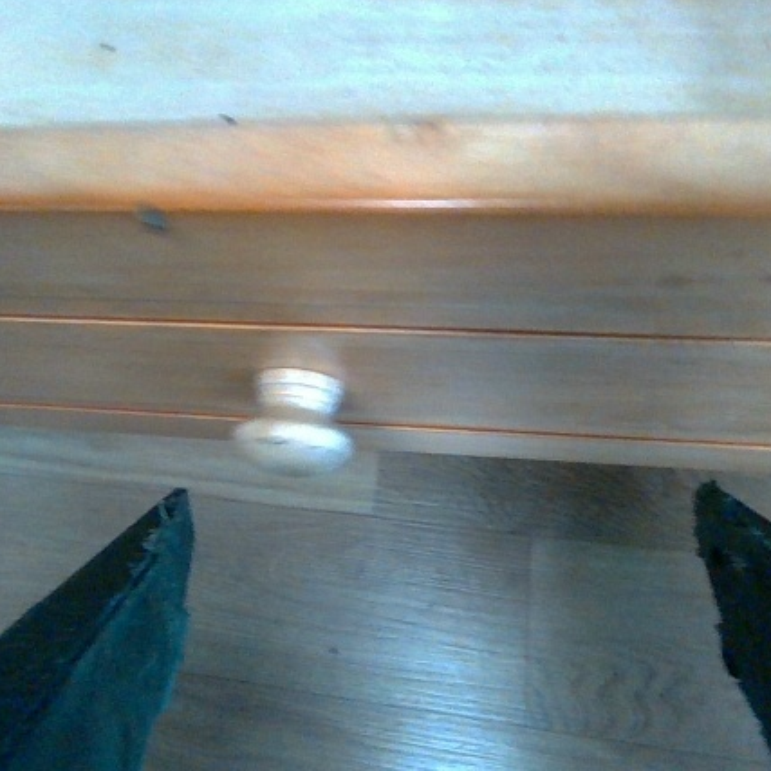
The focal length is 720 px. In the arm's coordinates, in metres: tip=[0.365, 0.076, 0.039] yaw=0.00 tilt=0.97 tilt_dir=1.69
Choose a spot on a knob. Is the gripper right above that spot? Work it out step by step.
Knob: at (297, 419)
Where the gripper would land: (492, 642)
Gap right in the image ~ -0.030 m
Gap up in the image ~ 0.027 m
Image right, in the arm's axes = (cos(yaw), sin(yaw)) = (cos(0.00), sin(0.00)) = (1.000, 0.000)
Image up, in the arm's axes = (-sin(yaw), cos(yaw)) = (0.000, 1.000)
Move = gap right * image right + gap up * image up = -0.030 * (1.000, 0.000) + 0.027 * (0.000, 1.000) = (-0.030, 0.027) m
Goal = tip + move = (0.365, 0.076) + (-0.030, 0.027) = (0.335, 0.103) m
Distance to move = sqrt((-0.030)**2 + 0.027**2) = 0.040 m
Lined up (within 0.02 m)? 0.040 >= 0.02, so no
